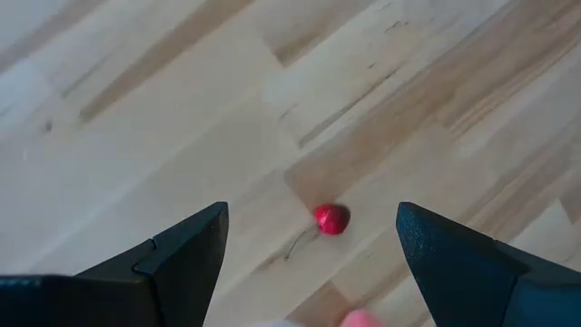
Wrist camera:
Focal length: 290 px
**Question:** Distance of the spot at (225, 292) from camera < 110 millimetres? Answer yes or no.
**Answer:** no

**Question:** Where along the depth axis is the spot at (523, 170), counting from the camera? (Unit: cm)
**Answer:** Looks like 24 centimetres.

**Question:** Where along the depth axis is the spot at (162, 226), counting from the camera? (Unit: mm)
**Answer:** Looks like 183 millimetres.

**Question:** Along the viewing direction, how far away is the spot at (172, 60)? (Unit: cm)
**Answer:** Close to 17 centimetres.

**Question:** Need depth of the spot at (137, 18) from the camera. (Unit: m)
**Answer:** The spot at (137, 18) sits about 0.17 metres away.

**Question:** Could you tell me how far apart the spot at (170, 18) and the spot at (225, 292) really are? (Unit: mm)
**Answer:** roughly 177 millimetres

